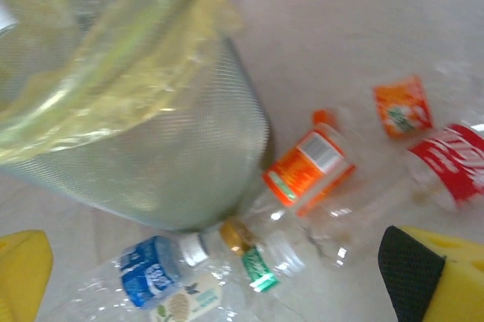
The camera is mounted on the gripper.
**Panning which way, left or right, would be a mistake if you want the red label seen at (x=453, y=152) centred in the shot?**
left

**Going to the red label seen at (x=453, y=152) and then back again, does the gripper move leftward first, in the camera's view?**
no

